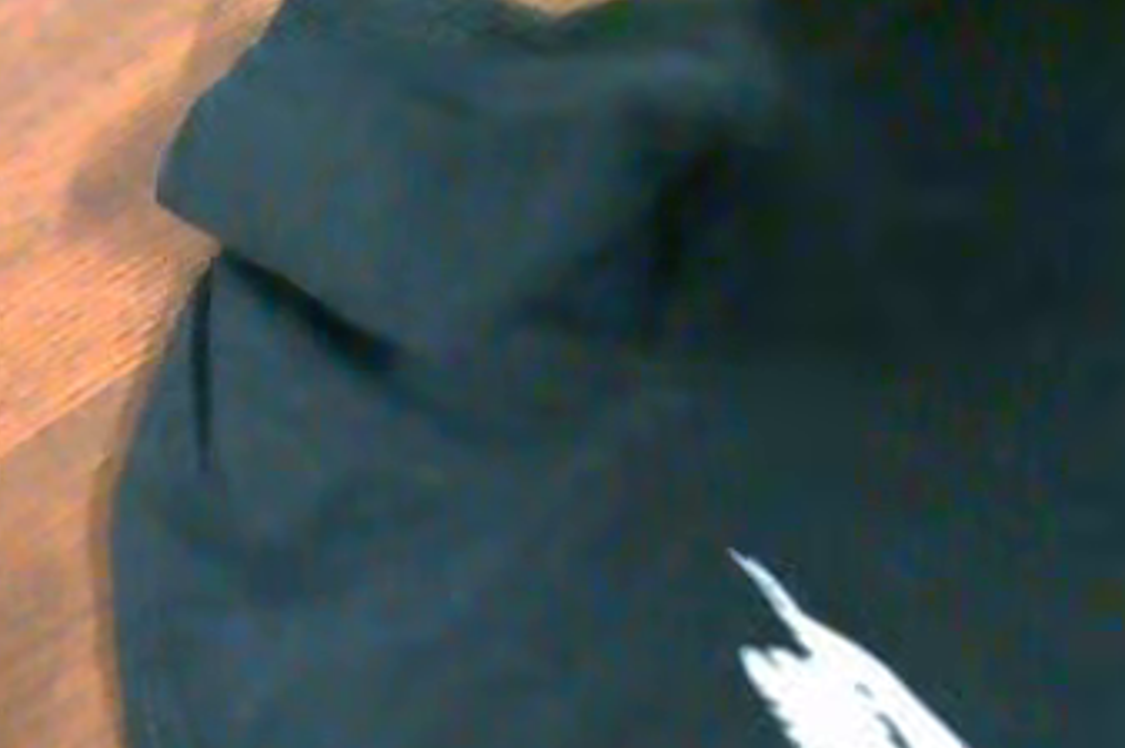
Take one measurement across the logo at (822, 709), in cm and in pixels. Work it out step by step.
Physical size ≈ 2.2 cm
Edge pixels: (788, 744), (877, 654)
Size in the image = √((877 − 788)² + (744 − 654)²) = 127 px
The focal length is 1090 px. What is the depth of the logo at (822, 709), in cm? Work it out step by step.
Distance = focal length × physical size ÷ size in the image = 1090 × 2.2 ÷ 127 = 18.9 cm
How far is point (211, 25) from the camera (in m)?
0.231
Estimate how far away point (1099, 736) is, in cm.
18.2
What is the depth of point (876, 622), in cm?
19.0
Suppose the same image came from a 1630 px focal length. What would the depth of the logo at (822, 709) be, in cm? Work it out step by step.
Distance = focal length × physical size ÷ size in the image = 1630 × 2.2 ÷ 127 = 28.2 cm
